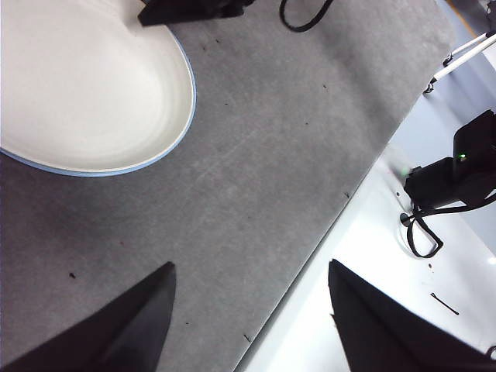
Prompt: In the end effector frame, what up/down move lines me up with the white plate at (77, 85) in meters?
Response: up by 0.045 m

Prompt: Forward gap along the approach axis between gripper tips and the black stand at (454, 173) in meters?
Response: 0.344 m

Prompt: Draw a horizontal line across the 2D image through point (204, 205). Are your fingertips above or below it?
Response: below

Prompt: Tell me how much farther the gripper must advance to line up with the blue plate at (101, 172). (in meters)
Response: 0.144 m

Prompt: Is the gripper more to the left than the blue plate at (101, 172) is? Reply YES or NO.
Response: NO

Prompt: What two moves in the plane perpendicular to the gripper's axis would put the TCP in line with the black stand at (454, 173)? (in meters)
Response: right by 0.267 m and down by 0.079 m

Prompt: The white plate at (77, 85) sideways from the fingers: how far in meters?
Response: left by 0.155 m

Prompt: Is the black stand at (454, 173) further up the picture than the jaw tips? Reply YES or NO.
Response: YES

